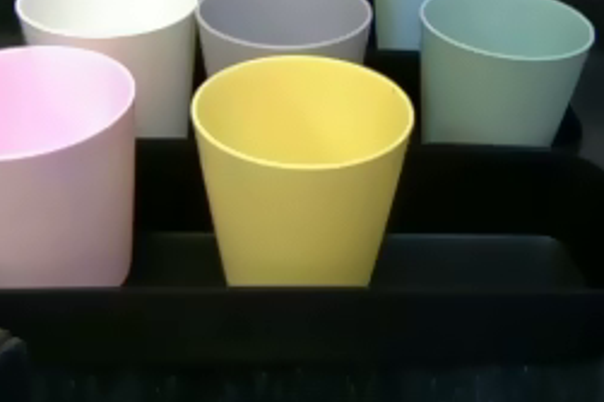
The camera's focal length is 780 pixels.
Q: Direction check: does moving the yellow cup at pixel (306, 119) to the tray at pixel (470, 265) mean going left or right in the image?
A: Right.
Q: Seen from the wrist camera, is moving the yellow cup at pixel (306, 119) toward the white cup at pixel (114, 10) a move to the right or to the left?
A: Left.
Q: The pink cup at pixel (18, 116) is the goal: which vertical direction on screen gets the white cup at pixel (114, 10) there?
A: Down.
Q: If the pink cup at pixel (18, 116) stays put, which way does the yellow cup at pixel (306, 119) go to reach it, right or left?
A: Left.
Q: Does the yellow cup at pixel (306, 119) come in narrower than 0.03 meters?
A: No.
Q: For moving the pink cup at pixel (18, 116) to the tray at pixel (470, 265), state the direction in the image: up or down.
A: Down.
Q: Which way, up or down in the image, would the yellow cup at pixel (306, 119) have to slide to end up at the white cup at pixel (114, 10)?
A: Up.
